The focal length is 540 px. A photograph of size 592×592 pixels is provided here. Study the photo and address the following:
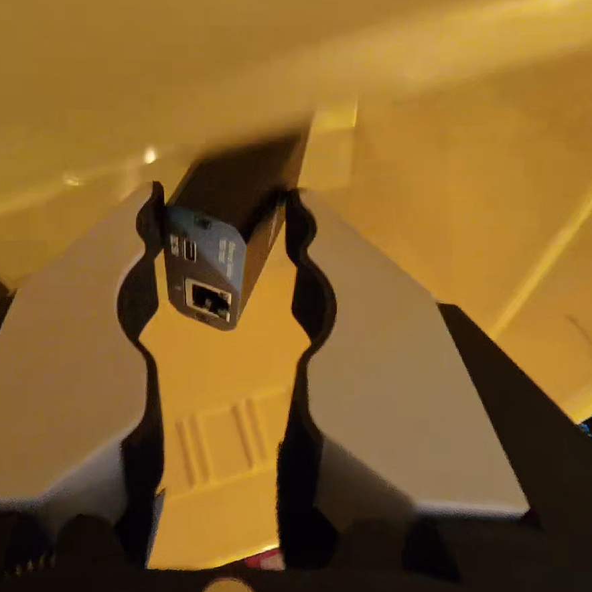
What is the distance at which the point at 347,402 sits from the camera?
79 mm

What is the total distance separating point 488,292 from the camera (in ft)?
0.464

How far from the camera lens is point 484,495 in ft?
0.231

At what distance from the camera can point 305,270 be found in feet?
0.345

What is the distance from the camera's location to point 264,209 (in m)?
0.125

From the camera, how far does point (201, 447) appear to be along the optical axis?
0.212 metres

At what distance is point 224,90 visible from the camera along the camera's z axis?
4.3 centimetres

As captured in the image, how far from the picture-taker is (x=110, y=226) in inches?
4.27

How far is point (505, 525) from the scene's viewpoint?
0.068 meters
